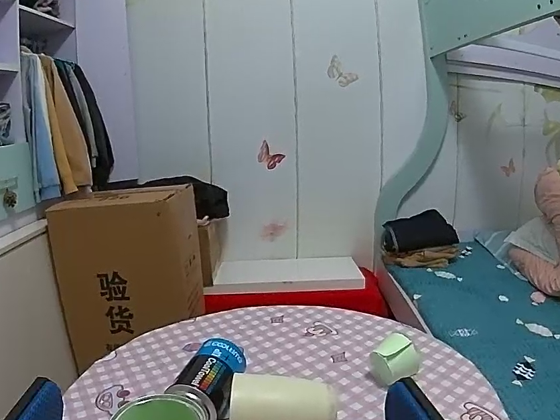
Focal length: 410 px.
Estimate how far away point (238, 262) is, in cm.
197.7
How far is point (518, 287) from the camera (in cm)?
132.4
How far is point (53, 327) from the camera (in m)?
1.34
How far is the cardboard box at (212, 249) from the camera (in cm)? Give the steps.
Actual span ≈ 29.0 cm
Edge pixels: (212, 220), (212, 285)
Span in pixels = 285 - 220 = 65 px
Depth = focal length · actual span / span in pixels = 410 · 29.0 / 65 = 182.9 cm
